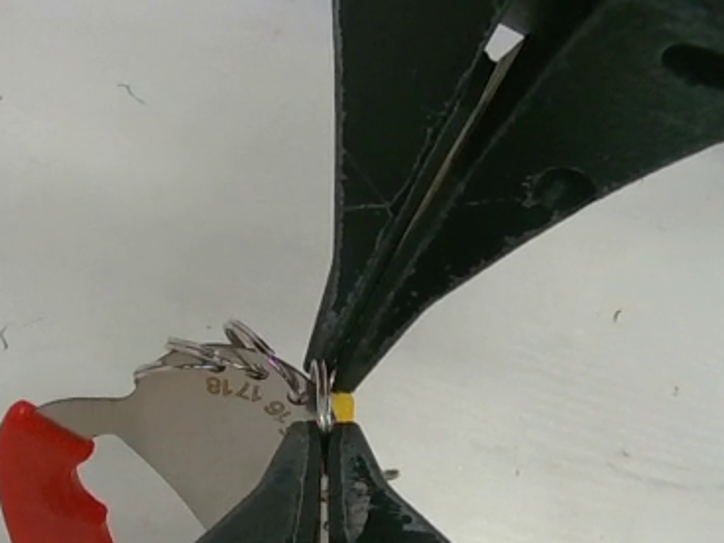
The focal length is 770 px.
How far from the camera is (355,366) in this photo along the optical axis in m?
0.15

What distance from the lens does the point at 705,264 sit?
1.162 ft

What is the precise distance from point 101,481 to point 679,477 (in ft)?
0.71

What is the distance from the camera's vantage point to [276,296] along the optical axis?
0.31m

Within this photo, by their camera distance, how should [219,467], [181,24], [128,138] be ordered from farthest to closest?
1. [181,24]
2. [128,138]
3. [219,467]

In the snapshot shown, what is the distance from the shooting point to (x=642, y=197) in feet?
1.22

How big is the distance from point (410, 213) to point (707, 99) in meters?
0.05

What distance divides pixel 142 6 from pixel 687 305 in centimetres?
29.8

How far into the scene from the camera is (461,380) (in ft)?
0.99

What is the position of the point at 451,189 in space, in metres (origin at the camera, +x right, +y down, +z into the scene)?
(0.012, -0.011, 0.108)

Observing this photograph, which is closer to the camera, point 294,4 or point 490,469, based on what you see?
point 490,469

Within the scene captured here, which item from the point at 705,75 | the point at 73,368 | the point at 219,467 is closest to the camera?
the point at 705,75

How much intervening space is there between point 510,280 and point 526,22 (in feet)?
0.85

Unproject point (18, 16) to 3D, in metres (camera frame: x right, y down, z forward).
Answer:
(-0.167, -0.123, 0.376)

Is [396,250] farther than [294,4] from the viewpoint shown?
No

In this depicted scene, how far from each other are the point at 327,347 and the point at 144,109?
245 millimetres

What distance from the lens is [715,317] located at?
1.111 ft

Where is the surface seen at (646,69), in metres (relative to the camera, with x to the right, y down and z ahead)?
(0.025, -0.018, 0.070)

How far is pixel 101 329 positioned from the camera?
29.1 centimetres

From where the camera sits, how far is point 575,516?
0.914 ft

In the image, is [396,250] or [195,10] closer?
[396,250]

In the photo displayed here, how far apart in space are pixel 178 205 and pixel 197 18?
11.8 cm

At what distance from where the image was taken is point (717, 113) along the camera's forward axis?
0.233ft
